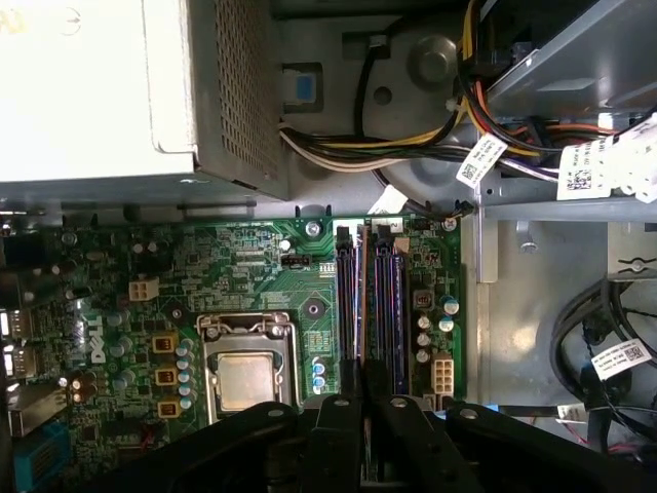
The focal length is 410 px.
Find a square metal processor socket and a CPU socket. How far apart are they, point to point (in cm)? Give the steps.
Square metal processor socket: at (247, 384), depth ~ 22.0 cm
CPU socket: at (249, 348), depth ~ 21.8 cm
Offset in the image plane ~ 2.0 cm
Depth offset = 22.0 - 21.8 = 0.2 cm
Total distance = sqrt(offset in the image plane**2 + depth offset**2) = sqrt(2.0**2 + 0.2**2) = 2.0 cm
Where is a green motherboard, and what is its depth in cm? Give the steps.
Pixel: (130, 317)
Edge pixels: (33, 361), (462, 328)
Size in pixels = sqrt((462 - 33)**2 + (361 - 328)**2) = 430 px
True size ~ 23.7 cm
Distance = focal length * true size / size in pixels = 410 * 23.7 / 430 = 22.6 cm
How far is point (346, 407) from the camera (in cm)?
11.8
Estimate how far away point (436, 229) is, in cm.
21.7
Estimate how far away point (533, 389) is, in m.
0.24
